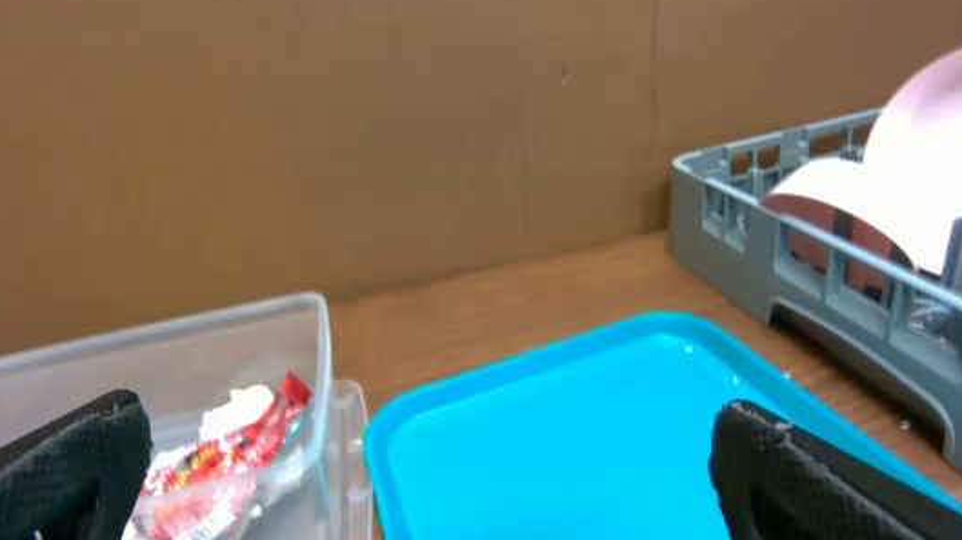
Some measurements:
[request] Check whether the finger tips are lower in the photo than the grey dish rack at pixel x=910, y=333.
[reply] Yes.
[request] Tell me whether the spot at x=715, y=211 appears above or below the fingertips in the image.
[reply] Above.
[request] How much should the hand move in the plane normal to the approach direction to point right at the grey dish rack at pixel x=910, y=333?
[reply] Right 12.1 in / down 6.4 in.
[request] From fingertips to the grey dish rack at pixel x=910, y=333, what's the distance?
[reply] 16.5 in.
